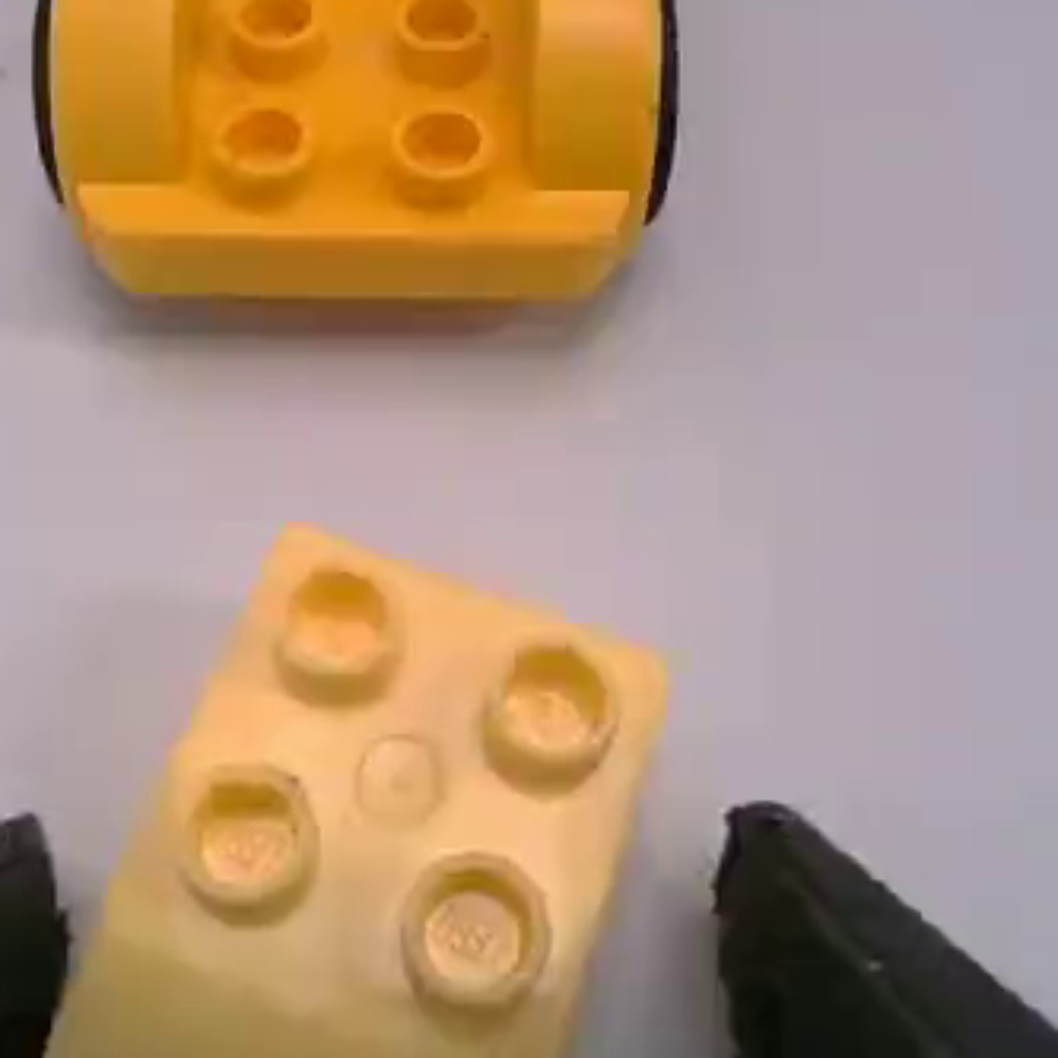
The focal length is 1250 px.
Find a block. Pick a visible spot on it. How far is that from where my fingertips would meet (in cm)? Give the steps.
Where the fingertips would meet: pixel (395, 881), depth ≈ 9.5 cm
Block: pixel (332, 976), depth ≈ 8.0 cm
Ahead = object depth - fingertip depth = 8.0 - 9.5 = -1.5 cm
Right of the fingertips ≈ -0.4 cm
Down from the fingertips ≈ 0.1 cm
Total distance = sqrt(ahead^2 + right^2 + down^2) = sqrt((-1.5)^2 + (-0.4)^2 + 0.1^2) = 1.6 cm
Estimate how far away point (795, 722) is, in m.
0.111
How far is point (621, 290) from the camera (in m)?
0.134
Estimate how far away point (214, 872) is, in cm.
8.4
